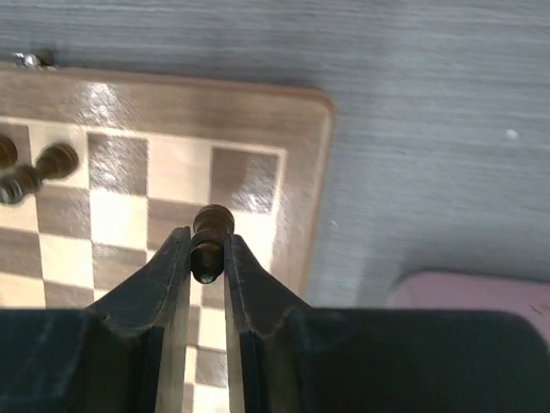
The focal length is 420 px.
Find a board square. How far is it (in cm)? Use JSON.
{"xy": [117, 158], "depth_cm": 20.2}
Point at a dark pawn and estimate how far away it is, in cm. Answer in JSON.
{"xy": [58, 162], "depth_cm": 19.3}
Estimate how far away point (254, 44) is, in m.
0.196
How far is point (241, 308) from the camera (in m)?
0.081
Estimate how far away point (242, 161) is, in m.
0.192
